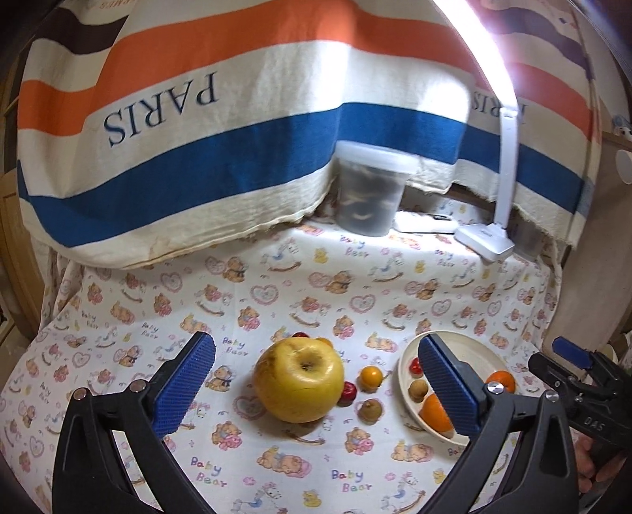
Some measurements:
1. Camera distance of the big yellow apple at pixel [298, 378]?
19 cm
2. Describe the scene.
A yellow apple sits among small red, orange and brown fruits on a white cloth printed with teddy bears and hearts, next to a pale plate holding more small fruits. Behind them are a lidded plastic tub, a lit white lamp and a striped cloth with upside-down PARIS lettering. Black gripper jaws with blue pads reach in from the bottom, and another similar gripper and part of a hand are at the right.
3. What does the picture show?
A gripper with blue pads is in front of a yellow apple and several small fruits, some on a plate, on a teddy bear print cloth with a striped cloth hanging behind.
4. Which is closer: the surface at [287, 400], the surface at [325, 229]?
the surface at [287, 400]
